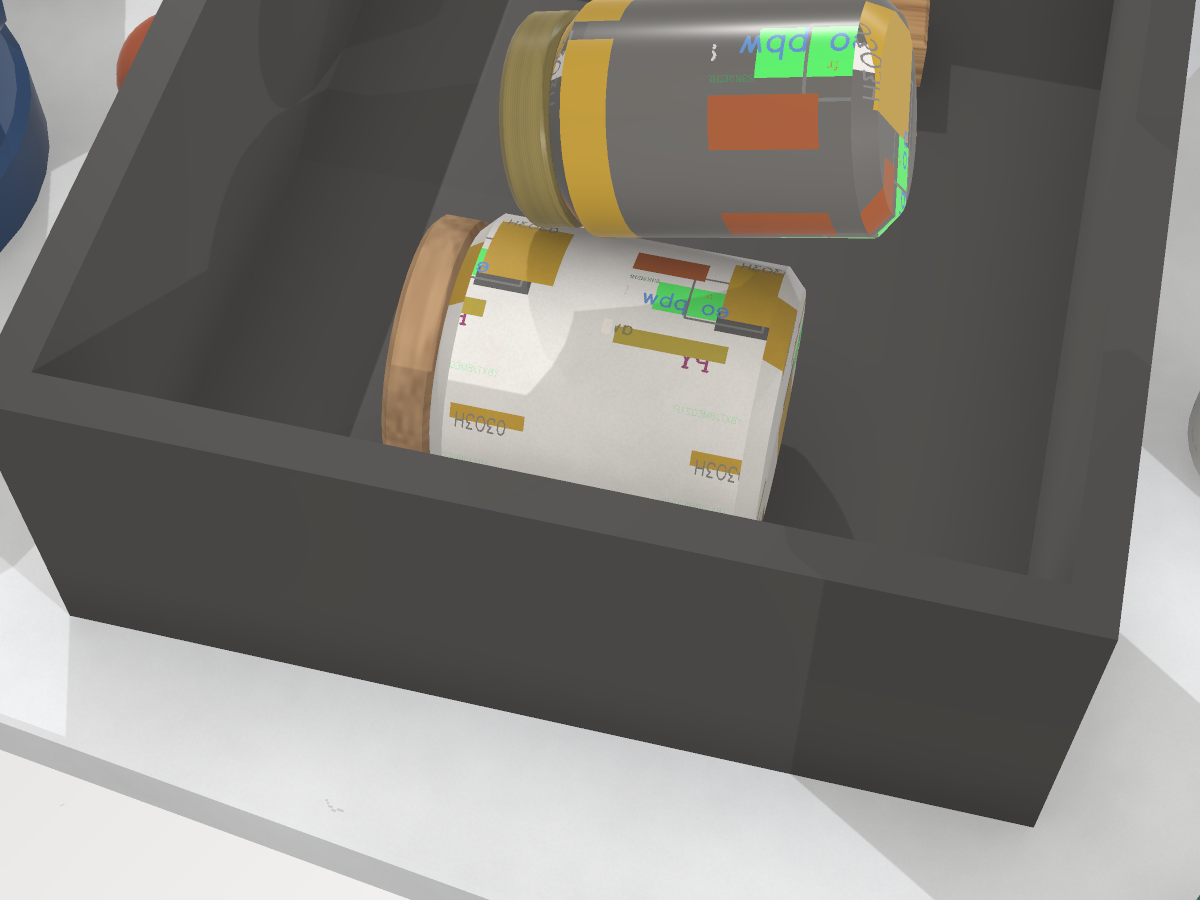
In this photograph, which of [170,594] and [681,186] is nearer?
[681,186]

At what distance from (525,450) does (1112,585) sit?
17.5cm

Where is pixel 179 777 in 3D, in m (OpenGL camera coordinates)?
(-0.125, -0.097, -0.612)

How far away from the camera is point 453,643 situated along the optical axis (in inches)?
23.31

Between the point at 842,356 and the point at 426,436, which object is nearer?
the point at 426,436

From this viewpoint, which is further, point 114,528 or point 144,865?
point 144,865

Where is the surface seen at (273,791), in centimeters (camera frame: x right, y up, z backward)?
(-9.7, -10.1, -61.0)

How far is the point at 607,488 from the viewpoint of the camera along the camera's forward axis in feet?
1.961

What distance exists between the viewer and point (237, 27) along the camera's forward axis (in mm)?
648

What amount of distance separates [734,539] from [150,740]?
0.208m

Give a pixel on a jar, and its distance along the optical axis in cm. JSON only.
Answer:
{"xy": [595, 361], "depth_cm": 58.6}

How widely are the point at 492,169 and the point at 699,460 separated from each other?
19.1 centimetres

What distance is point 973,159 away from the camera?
73.3 centimetres

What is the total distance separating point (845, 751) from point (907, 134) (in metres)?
0.177

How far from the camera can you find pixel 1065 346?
676 millimetres

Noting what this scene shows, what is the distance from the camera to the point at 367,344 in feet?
2.271

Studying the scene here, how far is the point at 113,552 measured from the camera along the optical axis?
596 millimetres

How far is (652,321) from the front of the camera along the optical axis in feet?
1.928
